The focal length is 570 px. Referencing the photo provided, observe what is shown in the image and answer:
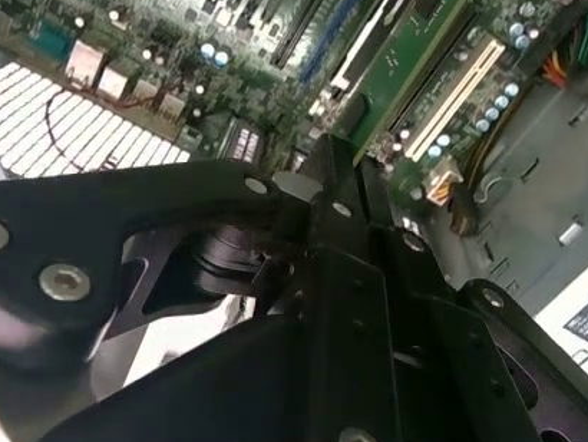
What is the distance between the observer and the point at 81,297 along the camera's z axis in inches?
2.82

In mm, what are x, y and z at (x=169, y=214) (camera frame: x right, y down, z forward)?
(-20, -1, 94)

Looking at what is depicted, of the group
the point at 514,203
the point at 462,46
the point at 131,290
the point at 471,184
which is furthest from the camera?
the point at 471,184

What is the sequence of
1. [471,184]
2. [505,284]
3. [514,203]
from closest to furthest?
[505,284] → [514,203] → [471,184]

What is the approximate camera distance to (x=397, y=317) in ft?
0.354

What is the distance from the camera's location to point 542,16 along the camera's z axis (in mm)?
318

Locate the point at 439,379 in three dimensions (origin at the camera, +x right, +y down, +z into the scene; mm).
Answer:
(23, 25, 88)

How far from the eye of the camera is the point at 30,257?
7.3 centimetres

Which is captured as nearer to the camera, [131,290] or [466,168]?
[131,290]

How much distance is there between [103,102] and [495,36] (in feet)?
0.759

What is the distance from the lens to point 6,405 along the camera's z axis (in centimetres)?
6.7

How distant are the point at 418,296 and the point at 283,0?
0.857ft

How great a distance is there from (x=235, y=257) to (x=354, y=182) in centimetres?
4.3

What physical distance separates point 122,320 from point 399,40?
0.115m

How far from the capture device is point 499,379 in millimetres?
87

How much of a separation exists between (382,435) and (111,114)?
29.8cm

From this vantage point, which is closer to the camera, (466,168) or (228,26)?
(228,26)

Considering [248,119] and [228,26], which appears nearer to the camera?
[228,26]

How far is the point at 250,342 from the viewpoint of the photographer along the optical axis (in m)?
0.081

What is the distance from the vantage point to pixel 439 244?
36.1 centimetres

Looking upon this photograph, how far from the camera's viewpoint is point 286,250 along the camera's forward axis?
11.5 centimetres

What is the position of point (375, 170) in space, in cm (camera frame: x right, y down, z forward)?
(2.2, -1.4, 15.2)

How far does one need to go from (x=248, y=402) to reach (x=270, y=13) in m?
0.293
